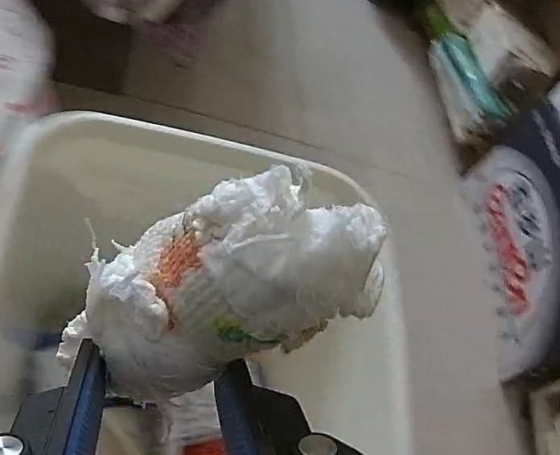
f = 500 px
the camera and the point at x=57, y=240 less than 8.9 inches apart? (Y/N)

N

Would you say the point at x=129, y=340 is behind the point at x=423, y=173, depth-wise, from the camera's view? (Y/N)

N

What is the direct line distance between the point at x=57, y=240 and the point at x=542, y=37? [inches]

40.3 inches

